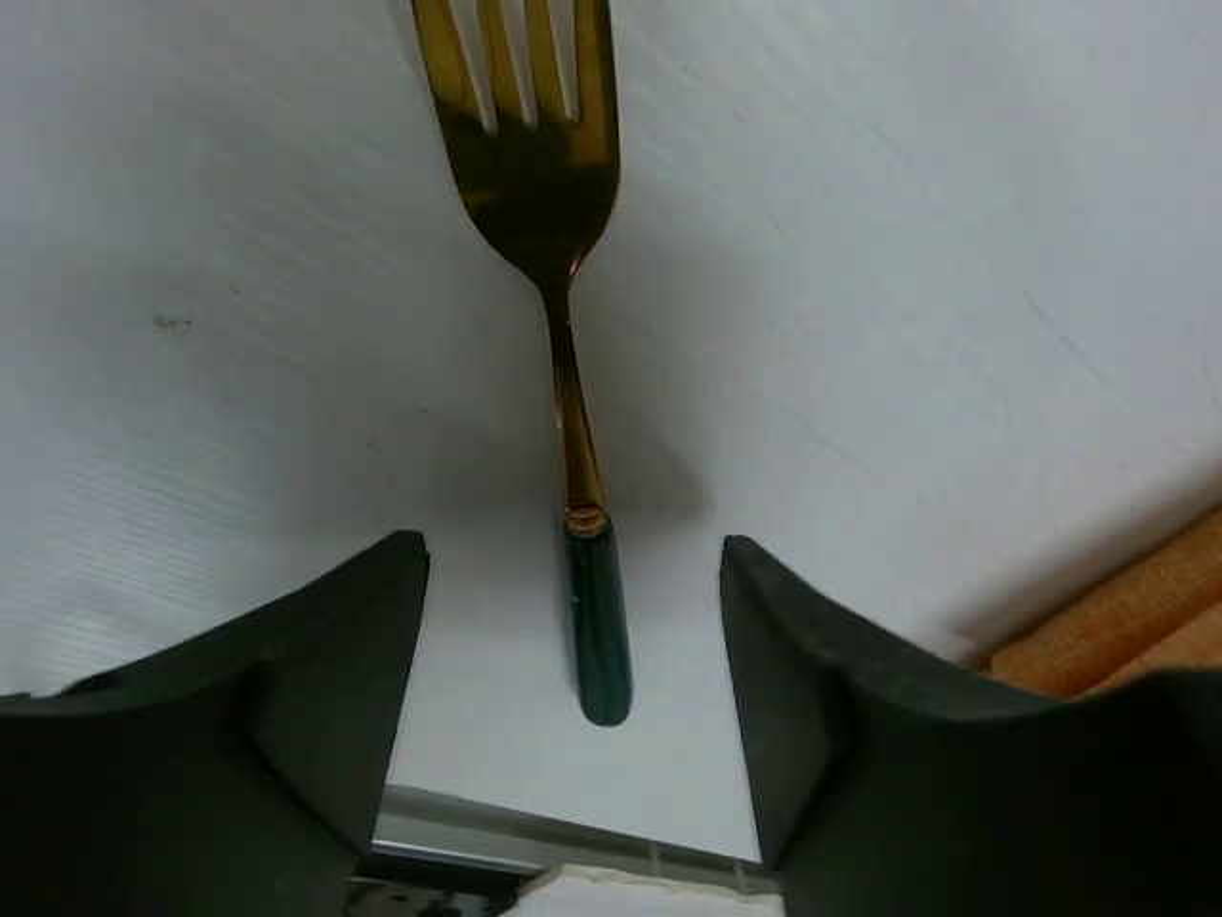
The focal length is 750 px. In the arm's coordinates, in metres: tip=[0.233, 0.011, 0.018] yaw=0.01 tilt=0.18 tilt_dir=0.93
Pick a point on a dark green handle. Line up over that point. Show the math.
Dark green handle: pixel (600, 629)
Where the gripper would land: (568, 539)
Offset right in the image ≈ 0.007 m
Offset up in the image ≈ -0.033 m
Image right, in the arm's axes = (cos(yaw), sin(yaw)) = (cos(0.01), sin(0.01)) = (1.000, 0.010)
Image up, in the arm's axes = (-sin(yaw), cos(yaw)) = (-0.010, 1.000)
Move = offset right × image right + offset up × image up = 0.007 × (1.000, 0.010) + (-0.033) × (-0.010, 1.000) = (0.007, -0.033) m
Target = tip + move = (0.233, 0.011) + (0.007, -0.033) = (0.240, -0.022) m
Distance to move = √(0.007² + (-0.033)²) = 0.034 m
Lined up already (within 0.02 m)? 0.034 ≥ 0.02, so no
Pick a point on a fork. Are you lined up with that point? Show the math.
Fork: pixel (537, 182)
Where the gripper would land: (568, 539)
Offset right in the image ≈ -0.002 m
Offset up in the image ≈ 0.072 m
Image right, in the arm's axes = (cos(yaw), sin(yaw)) = (cos(0.01), sin(0.01)) = (1.000, 0.010)
Image up, in the arm's axes = (-sin(yaw), cos(yaw)) = (-0.010, 1.000)
Move = offset right × image right + offset up × image up = -0.002 × (1.000, 0.010) + 0.072 × (-0.010, 1.000) = (-0.003, 0.072) m
Target = tip + move = (0.233, 0.011) + (-0.003, 0.072) = (0.230, 0.083) m
Distance to move = √((-0.003)² + 0.072²) = 0.072 m
Lined up (within 0.02 m)? 0.072 ≥ 0.02, so no
